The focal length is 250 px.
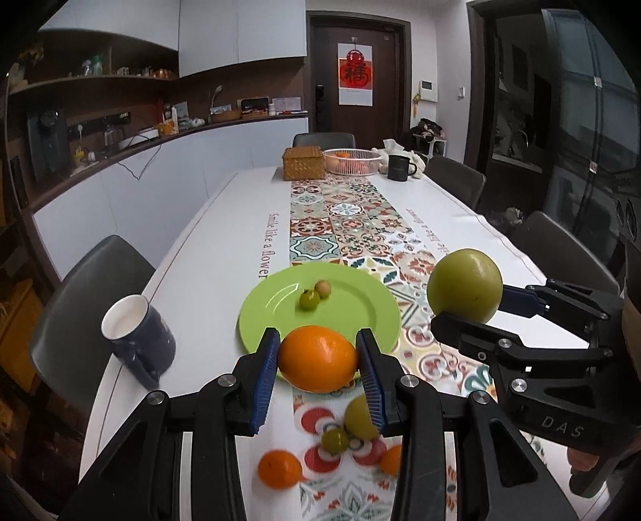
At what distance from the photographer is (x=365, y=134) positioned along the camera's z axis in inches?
85.30

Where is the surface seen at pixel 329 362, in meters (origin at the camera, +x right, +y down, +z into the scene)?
(0.005, 0.037, 0.097)

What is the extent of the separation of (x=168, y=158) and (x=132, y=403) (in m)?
1.46

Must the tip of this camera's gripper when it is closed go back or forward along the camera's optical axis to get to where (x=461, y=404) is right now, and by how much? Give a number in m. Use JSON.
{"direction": "back", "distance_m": 0.065}

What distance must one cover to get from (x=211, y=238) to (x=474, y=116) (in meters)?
2.00

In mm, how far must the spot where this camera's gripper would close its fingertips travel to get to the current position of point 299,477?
152

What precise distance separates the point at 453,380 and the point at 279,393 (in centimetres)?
21.4

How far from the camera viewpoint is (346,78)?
70.49 inches

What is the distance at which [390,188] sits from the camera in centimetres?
82.3

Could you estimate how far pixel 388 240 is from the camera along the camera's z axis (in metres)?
0.52

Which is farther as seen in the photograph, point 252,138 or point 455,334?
point 252,138

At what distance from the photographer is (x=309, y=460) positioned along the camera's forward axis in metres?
0.19

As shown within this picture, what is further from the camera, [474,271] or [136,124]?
[136,124]

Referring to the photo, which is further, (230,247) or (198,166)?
(198,166)

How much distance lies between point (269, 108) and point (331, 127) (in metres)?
0.66

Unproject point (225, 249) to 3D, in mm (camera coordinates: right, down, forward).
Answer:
(-200, -49, 509)

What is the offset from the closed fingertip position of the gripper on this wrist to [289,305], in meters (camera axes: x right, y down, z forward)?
(-0.043, 0.014, 0.234)

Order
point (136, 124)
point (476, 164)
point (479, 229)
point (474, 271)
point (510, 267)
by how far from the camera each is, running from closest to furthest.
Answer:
1. point (474, 271)
2. point (510, 267)
3. point (479, 229)
4. point (136, 124)
5. point (476, 164)

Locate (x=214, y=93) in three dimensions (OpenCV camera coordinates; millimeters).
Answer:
(-912, -1579, 1611)

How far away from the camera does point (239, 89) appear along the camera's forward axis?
5.346ft

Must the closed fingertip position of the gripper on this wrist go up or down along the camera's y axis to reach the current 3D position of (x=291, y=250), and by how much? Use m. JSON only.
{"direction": "up", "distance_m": 0.080}

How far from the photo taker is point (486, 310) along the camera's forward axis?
0.372 feet

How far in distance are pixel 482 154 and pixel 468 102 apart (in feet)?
1.49

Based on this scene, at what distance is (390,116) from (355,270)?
237.1 cm

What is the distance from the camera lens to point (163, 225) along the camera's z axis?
1.20 metres

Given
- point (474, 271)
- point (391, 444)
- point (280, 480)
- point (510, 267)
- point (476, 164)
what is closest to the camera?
point (474, 271)

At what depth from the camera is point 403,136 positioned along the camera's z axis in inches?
79.76
